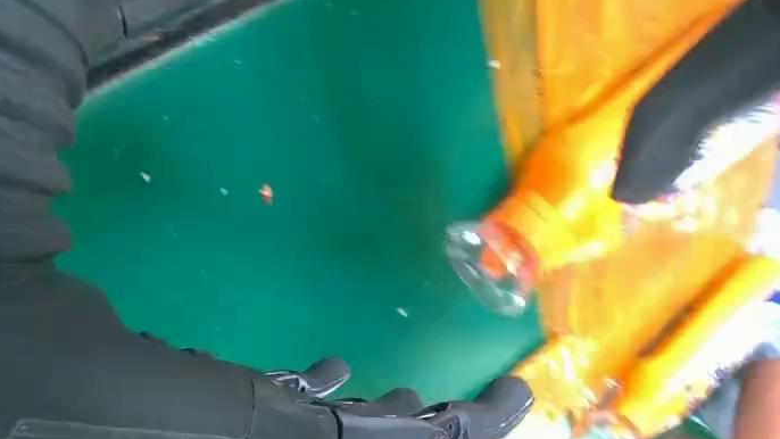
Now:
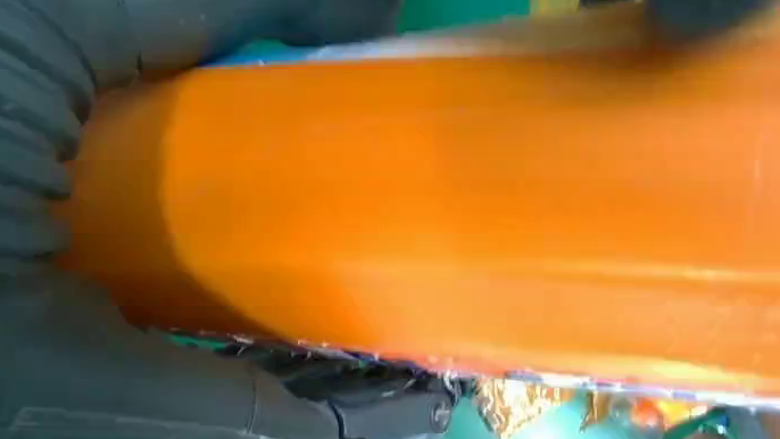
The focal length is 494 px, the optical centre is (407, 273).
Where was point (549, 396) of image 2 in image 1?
[535, 423]
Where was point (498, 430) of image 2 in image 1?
out of view
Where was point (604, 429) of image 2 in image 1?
out of view
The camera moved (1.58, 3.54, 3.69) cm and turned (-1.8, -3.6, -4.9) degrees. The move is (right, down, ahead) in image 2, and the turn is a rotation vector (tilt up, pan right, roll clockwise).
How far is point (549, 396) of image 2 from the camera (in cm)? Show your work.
In image 1: (535, 423)
Lens distortion: small
Without the rotation = (535, 423) rotated by (1.8, 3.6, 4.9) degrees = (554, 420)
Parallax in y = 420 - 396 = 24 px
Pixels from centre = 420 - 273 = 147 px
Depth = (focal length · move down - pixels from centre · move ahead) / parallax = (494 · 3.54 - 147 · 3.69) / 24 = (1748.76 - 542.43) / 24 = 1206.33 / 24 = 50.3 cm
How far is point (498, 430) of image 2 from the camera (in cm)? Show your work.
In image 1: out of view, so can't triangulate
Estimated depth ≈ 48.1 cm
